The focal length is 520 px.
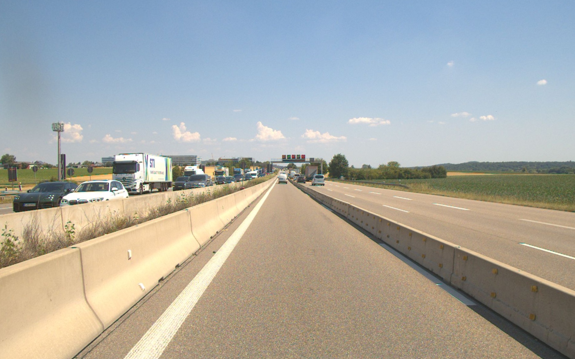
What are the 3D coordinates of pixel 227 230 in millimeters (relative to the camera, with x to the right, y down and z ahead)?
(-1695, 1380, 14787)

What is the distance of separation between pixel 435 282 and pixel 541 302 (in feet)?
8.45

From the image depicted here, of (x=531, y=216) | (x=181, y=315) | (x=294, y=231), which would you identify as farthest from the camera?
(x=531, y=216)

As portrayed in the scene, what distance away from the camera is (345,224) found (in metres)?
17.2

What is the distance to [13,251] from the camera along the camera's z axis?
845cm

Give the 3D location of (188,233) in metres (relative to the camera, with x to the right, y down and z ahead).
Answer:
(-1.98, 1.02, 10.37)

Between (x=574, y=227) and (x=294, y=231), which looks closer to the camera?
(x=294, y=231)

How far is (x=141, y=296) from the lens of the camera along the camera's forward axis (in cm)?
632

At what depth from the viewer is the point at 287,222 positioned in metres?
17.6

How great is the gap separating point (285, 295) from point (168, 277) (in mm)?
1982

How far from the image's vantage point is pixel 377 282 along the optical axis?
7.75 metres

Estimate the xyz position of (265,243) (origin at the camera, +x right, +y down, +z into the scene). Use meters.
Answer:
(-0.52, 1.42, 12.00)

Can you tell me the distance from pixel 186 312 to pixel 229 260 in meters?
3.71

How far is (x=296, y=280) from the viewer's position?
25.7 feet

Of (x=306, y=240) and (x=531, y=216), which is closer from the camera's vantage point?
(x=306, y=240)

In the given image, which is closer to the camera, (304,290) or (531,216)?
(304,290)

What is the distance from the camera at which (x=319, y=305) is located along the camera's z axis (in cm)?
628

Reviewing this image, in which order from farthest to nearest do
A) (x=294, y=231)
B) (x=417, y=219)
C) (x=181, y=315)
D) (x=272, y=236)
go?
(x=417, y=219)
(x=294, y=231)
(x=272, y=236)
(x=181, y=315)

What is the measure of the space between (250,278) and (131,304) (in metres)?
2.30

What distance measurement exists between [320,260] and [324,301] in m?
3.26

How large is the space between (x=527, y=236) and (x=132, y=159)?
43651 mm

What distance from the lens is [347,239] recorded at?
43.0 feet

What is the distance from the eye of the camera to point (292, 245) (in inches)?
463
